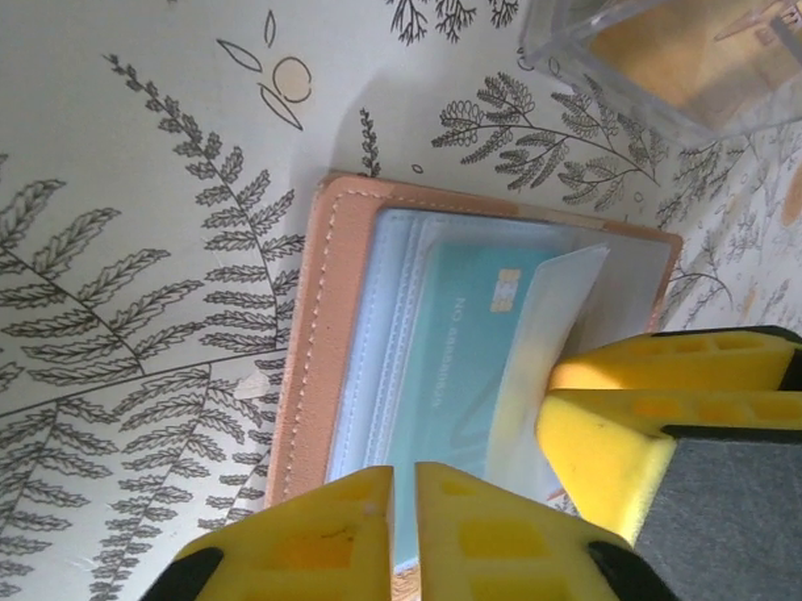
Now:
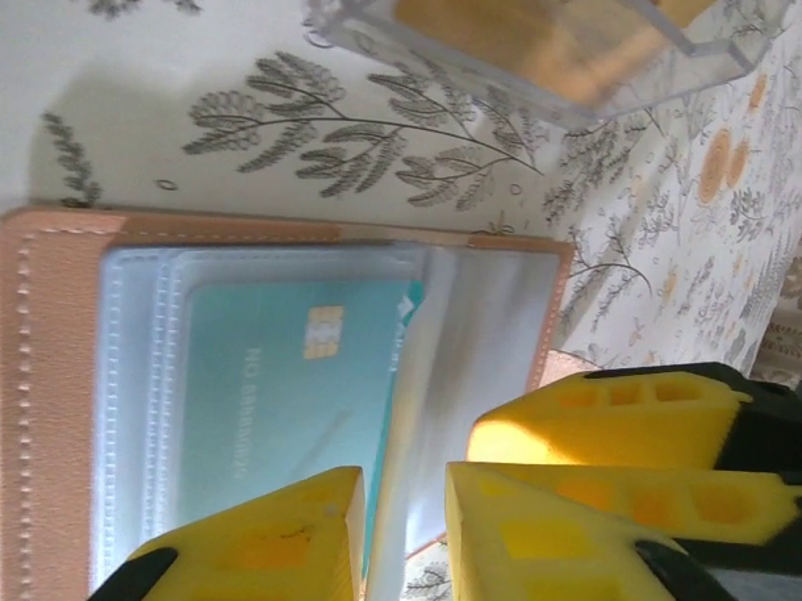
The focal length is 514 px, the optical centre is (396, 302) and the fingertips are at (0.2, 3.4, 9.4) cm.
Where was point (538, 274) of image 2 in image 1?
[653, 262]
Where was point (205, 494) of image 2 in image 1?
[412, 417]
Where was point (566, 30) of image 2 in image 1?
[711, 63]
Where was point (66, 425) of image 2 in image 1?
[334, 345]
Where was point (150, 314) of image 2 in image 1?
[401, 263]
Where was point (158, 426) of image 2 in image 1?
[393, 354]
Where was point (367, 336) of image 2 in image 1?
[531, 298]
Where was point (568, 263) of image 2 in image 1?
[673, 266]
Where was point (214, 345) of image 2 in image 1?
[438, 292]
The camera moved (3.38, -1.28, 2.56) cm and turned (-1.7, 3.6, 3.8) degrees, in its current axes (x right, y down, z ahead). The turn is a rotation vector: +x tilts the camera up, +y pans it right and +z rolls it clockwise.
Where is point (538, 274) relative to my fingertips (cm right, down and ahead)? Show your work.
Same point in image 1: (653, 262)
Lens distortion: small
With the camera's turn undone = (653, 262) rotated by (1.7, -3.6, -3.8) degrees = (611, 232)
Disparity in x = 611 - 538 = 73 px
Pixels from centre = 611 - 396 = 215 px
Depth = (focal length × move right - pixels from centre × move ahead) / disparity = (514 × 3.38 - 215 × 2.56) / 73 = (1737.32 - 550.4) / 73 = 1186.92 / 73 = 16.3 cm
Right of the camera = (x - centre x) × depth / focal length = (538 - 396) × 16.3 / 514 = 4.5 cm
Down from the camera = (y - centre y) × depth / focal length = (274 - 302) × 16.3 / 514 = -0.9 cm
Offset = (right, down, depth) - fingertips = (4.5, -0.9, 16.3) - (0.2, 3.4, 9.4) = (4.3, -4.3, 6.9) cm
Would the fingertips close on that exact spot? no
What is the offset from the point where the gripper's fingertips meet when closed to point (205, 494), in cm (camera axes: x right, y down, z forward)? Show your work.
Same point in image 1: (412, 417)
Lens distortion: small
With the camera's turn undone = (412, 417) rotated by (1.7, -3.6, -3.8) degrees = (387, 401)
Disparity in x = 387 - 205 = 182 px
Pixels from centre = 387 - 396 = -9 px
Depth = (focal length × move right - pixels from centre × move ahead) / disparity = (514 × 3.38 - (-9) × 2.56) / 182 = (1737.32 - (-23.04)) / 182 = 1760.36 / 182 = 9.7 cm
Right of the camera = (x - centre x) × depth / focal length = (205 - 396) × 9.7 / 514 = -3.6 cm
Down from the camera = (y - centre y) × depth / focal length = (494 - 302) × 9.7 / 514 = 3.6 cm
Offset = (right, down, depth) - fingertips = (-3.6, 3.6, 9.7) - (0.2, 3.4, 9.4) = (-3.8, 0.2, 0.3) cm
Would the fingertips close on that exact spot? maybe
